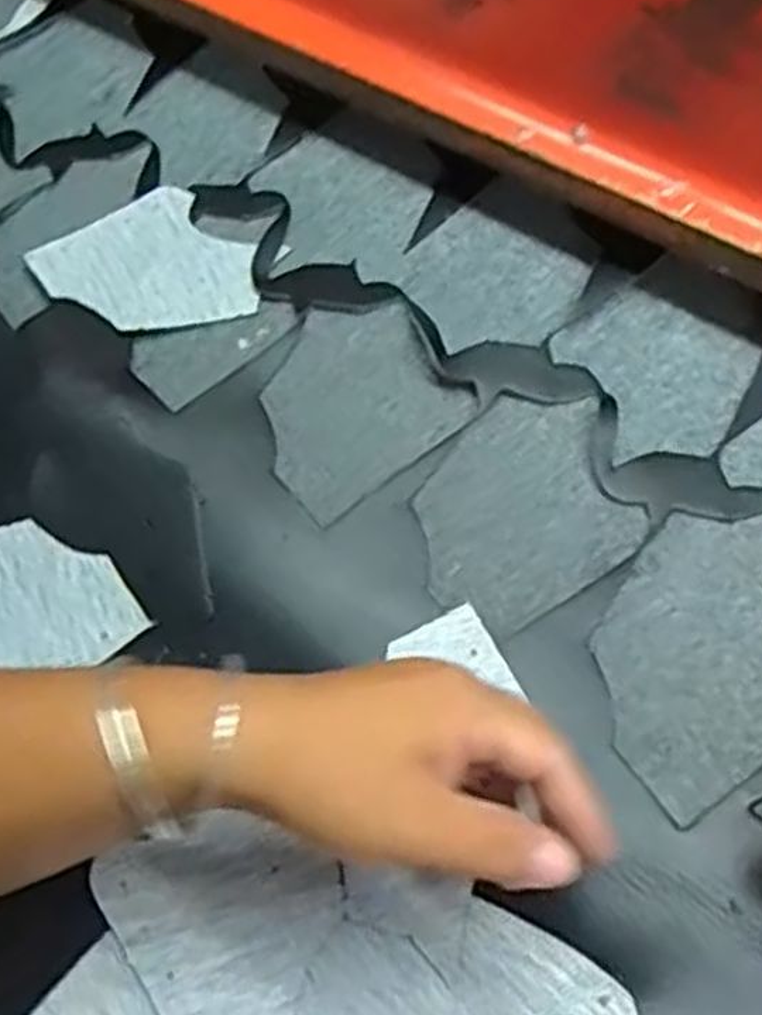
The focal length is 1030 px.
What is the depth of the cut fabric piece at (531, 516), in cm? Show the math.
Endpoints: (417, 519), (597, 403)
Real span ≈ 10.6 cm
Apparent span = √((597 - 417)² + (519 - 403)²) = 214 px
Distance = focal length × real span / apparent span = 1030 × 10.6 / 214 = 51.0 cm
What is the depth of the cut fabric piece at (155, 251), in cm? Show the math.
Endpoints: (34, 278), (254, 245)
Real span ≈ 12.7 cm
Apparent span = √((254 - 34)² + (278 - 245)²) = 222 px
Distance = focal length × real span / apparent span = 1030 × 12.7 / 222 = 58.9 cm
